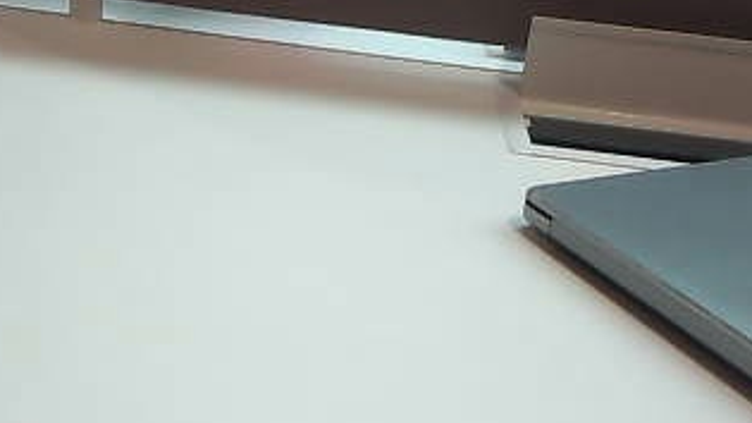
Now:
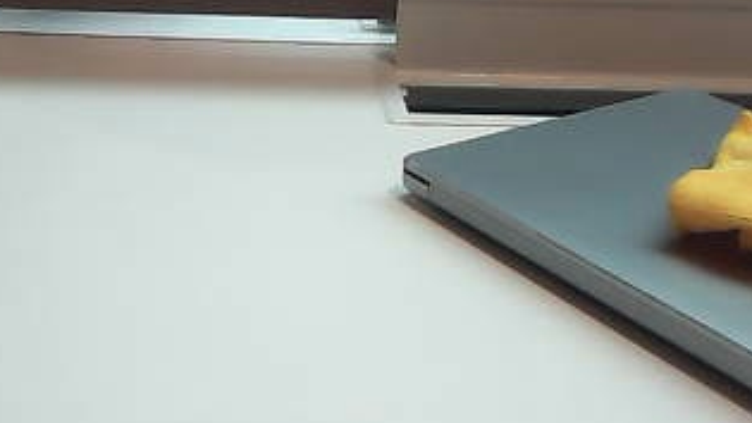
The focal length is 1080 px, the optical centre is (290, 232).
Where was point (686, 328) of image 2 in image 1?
out of view
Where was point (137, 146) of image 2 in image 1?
[259, 150]
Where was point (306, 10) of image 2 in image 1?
[436, 30]
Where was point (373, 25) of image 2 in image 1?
[500, 51]
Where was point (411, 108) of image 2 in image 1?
[534, 139]
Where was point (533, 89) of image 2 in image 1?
[665, 132]
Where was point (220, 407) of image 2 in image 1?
[330, 421]
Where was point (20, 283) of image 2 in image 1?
[140, 273]
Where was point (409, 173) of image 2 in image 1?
[531, 205]
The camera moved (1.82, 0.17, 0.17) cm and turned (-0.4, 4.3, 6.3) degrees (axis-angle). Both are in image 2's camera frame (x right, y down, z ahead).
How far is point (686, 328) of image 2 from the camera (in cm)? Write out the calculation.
In image 1: out of view, so can't triangulate
Depth by eye ≈ 42.8 cm
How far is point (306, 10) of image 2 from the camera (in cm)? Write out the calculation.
In image 1: (436, 30)
Lens distortion: small
With the camera's turn undone = (436, 30) rotated by (0.4, -4.3, -6.3) degrees = (331, 13)
Parallax in x = 331 - 306 = 25 px
Pixels from centre = 331 - 290 = 41 px
Depth = (focal length * move right - pixels from centre * move ahead) / parallax = (1080 * 1.82 - 41 * 0.17) / 25 = (1965.6 - 6.97) / 25 = 1958.63 / 25 = 78.3 cm
